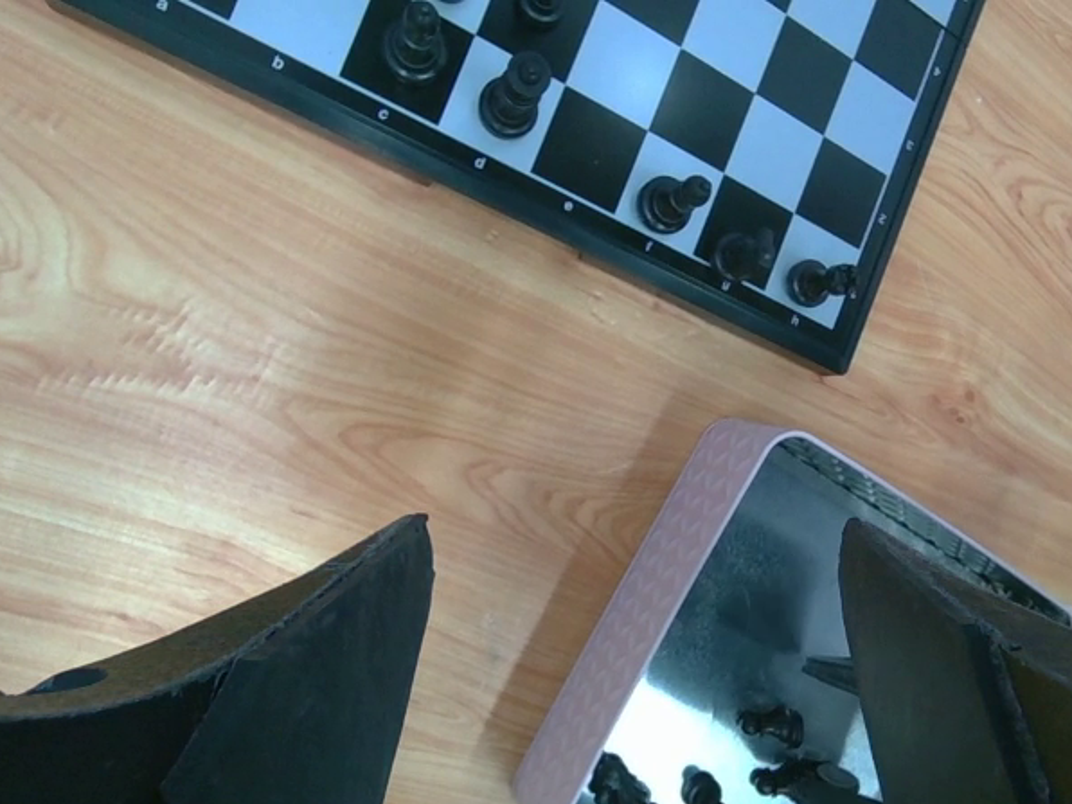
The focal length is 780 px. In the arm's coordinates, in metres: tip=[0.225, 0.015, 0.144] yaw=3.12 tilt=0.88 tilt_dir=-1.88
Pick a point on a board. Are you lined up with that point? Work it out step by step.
Board: at (772, 98)
Going straight down, the gripper lands at: (510, 464)
Error right in the picture ≈ 0.090 m
Error up in the picture ≈ 0.134 m
Picture right, in the arm's axes = (cos(yaw), sin(yaw)) = (cos(3.12), sin(3.12)) = (-1.000, 0.022)
Picture up, in the arm's axes = (-sin(yaw), cos(yaw)) = (-0.022, -1.000)
Move = error right * picture right + error up * picture up = 0.090 * (-1.000, 0.022) + 0.134 * (-0.022, -1.000) = (-0.093, -0.132) m
Goal = tip + move = (0.225, 0.015) + (-0.093, -0.132) = (0.132, -0.117) m
Length of the move = sqrt((-0.093)^2 + (-0.132)^2) = 0.161 m
Lined up (within 0.02 m)? 0.161 >= 0.02, so no
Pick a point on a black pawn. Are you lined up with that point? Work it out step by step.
Black pawn: at (513, 94)
Going straight down, the gripper lands at: (510, 464)
Error right in the picture ≈ -0.008 m
Error up in the picture ≈ 0.113 m
Picture right, in the arm's axes = (cos(yaw), sin(yaw)) = (cos(3.12), sin(3.12)) = (-1.000, 0.022)
Picture up, in the arm's axes = (-sin(yaw), cos(yaw)) = (-0.022, -1.000)
Move = error right * picture right + error up * picture up = -0.008 * (-1.000, 0.022) + 0.113 * (-0.022, -1.000) = (0.006, -0.113) m
Goal = tip + move = (0.225, 0.015) + (0.006, -0.113) = (0.231, -0.098) m
Length of the move = sqrt(0.006^2 + (-0.113)^2) = 0.113 m
Lined up (within 0.02 m)? 0.113 >= 0.02, so no
